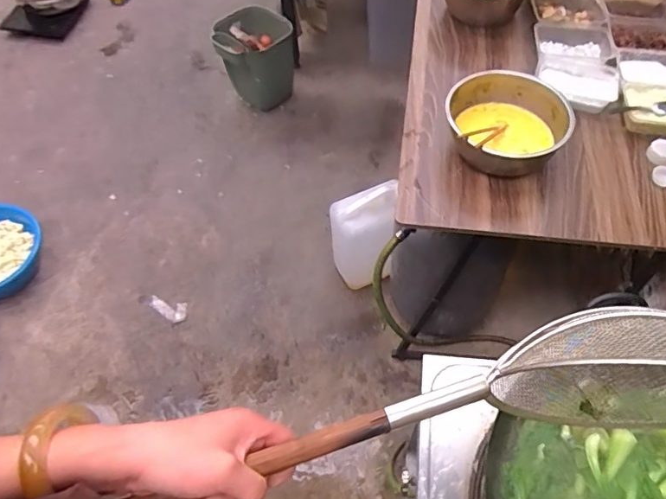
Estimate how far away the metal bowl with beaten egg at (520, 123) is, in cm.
95.8
